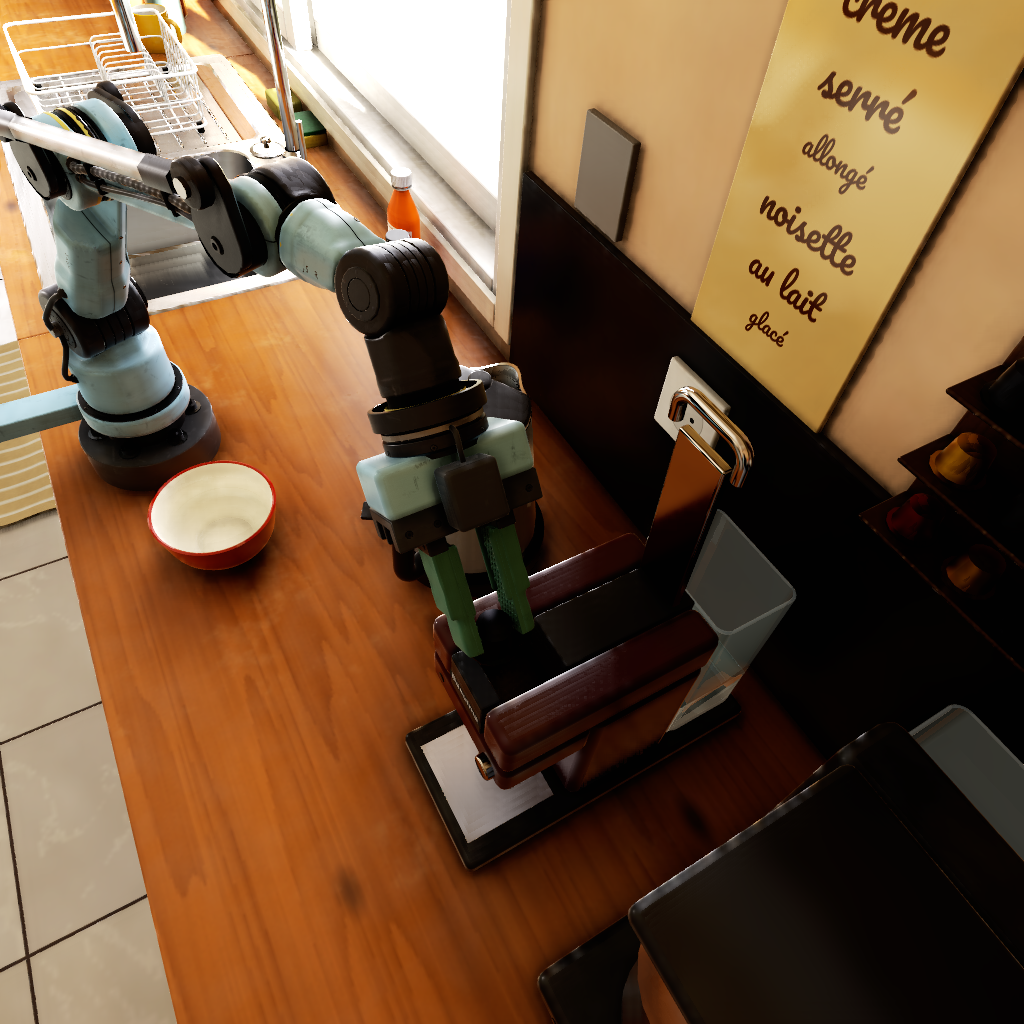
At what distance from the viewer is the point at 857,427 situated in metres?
0.569

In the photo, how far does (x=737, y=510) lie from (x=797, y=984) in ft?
1.518

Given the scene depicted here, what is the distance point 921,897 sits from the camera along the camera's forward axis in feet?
1.126

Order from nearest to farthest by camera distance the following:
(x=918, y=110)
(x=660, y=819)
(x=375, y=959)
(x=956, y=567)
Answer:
(x=918, y=110) → (x=956, y=567) → (x=375, y=959) → (x=660, y=819)

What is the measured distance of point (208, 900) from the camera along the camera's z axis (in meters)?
0.624

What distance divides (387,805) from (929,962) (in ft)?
1.557

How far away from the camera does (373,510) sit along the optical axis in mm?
439

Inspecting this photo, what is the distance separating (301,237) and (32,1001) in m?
1.553

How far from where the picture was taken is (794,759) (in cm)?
73.5

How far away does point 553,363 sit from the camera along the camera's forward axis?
94.8cm

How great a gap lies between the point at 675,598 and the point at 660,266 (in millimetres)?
348

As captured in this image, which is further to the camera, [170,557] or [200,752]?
[170,557]

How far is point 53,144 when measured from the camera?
452 millimetres

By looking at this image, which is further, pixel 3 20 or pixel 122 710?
pixel 3 20

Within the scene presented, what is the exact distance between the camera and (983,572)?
18.33 inches

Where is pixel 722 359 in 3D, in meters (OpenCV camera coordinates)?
(0.192, -0.139, 0.660)

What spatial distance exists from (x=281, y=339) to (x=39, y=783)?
3.752 feet

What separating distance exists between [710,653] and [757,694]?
263 mm

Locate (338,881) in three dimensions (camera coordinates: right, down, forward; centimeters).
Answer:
(-15.3, 32.6, 63.9)

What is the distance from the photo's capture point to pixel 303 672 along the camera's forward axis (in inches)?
29.93

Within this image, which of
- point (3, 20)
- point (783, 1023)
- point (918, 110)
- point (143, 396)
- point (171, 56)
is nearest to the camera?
point (783, 1023)

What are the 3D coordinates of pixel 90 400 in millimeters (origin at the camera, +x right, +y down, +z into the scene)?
(-479, -127, 822)

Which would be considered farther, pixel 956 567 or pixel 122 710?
pixel 122 710
